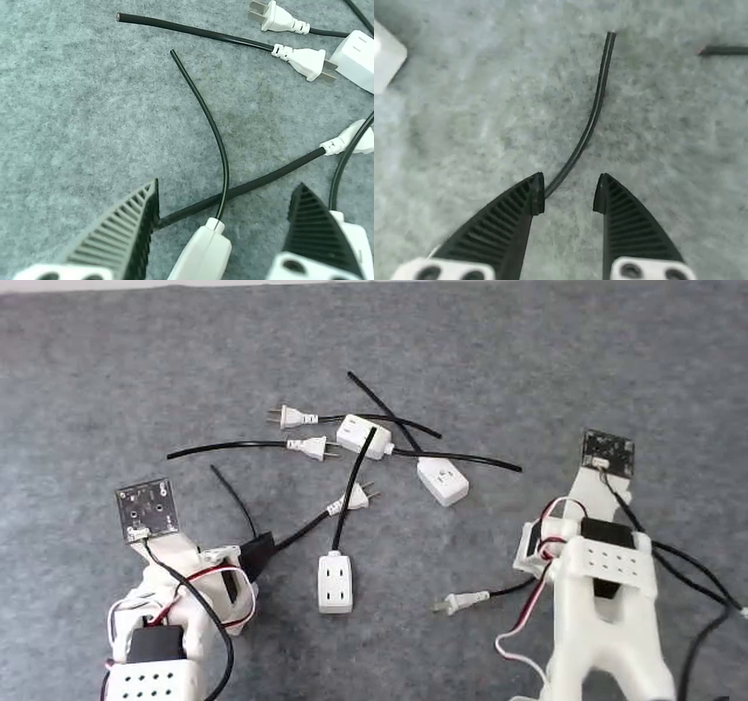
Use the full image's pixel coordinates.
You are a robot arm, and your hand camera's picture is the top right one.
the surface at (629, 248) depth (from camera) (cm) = 8.4
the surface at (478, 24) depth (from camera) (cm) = 13.7
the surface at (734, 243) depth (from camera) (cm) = 15.1
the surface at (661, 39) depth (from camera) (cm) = 13.4
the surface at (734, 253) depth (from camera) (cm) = 15.2
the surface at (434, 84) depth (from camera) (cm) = 14.3
